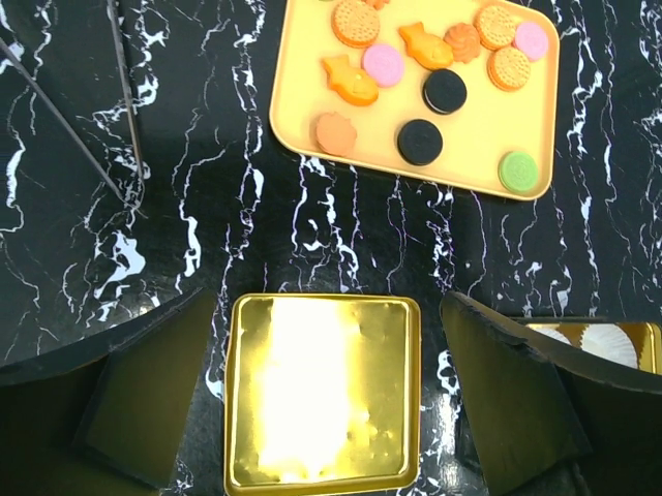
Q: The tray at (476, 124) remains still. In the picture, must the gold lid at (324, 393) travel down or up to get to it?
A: up
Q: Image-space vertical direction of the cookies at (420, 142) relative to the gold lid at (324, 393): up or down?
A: up
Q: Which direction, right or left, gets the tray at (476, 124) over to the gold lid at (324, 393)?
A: left
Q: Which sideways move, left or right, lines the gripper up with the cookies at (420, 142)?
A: right
